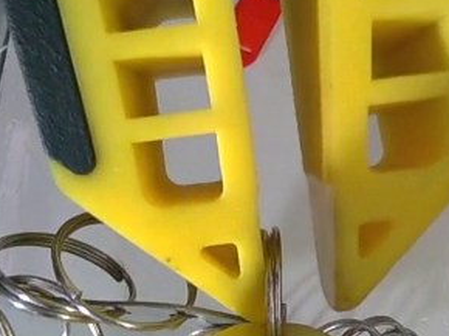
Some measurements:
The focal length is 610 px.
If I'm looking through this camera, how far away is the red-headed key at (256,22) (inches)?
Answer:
11.6 in
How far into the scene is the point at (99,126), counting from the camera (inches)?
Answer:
3.0 in
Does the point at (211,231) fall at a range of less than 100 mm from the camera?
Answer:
Yes
